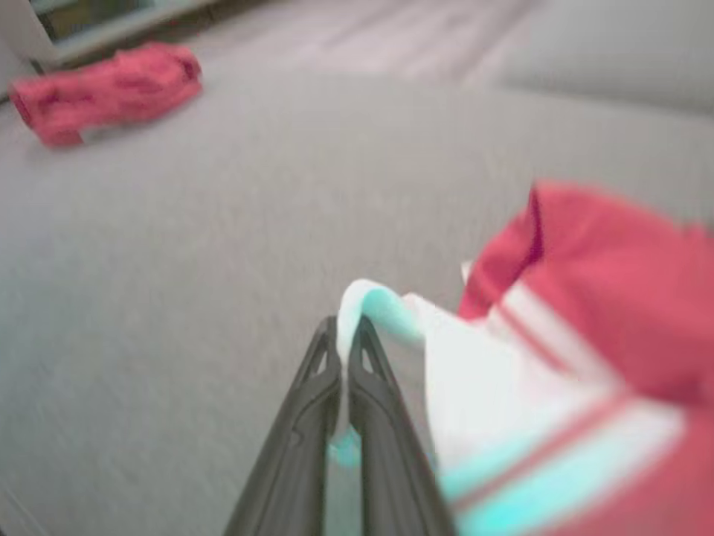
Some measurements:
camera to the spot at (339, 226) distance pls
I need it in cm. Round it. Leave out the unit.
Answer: 22
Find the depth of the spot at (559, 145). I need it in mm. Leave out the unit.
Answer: 261
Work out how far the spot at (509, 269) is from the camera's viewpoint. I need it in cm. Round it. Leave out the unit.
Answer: 16
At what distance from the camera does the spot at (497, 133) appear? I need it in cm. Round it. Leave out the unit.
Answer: 28
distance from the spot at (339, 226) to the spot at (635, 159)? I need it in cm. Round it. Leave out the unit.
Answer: 19
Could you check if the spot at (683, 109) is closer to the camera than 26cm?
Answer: No
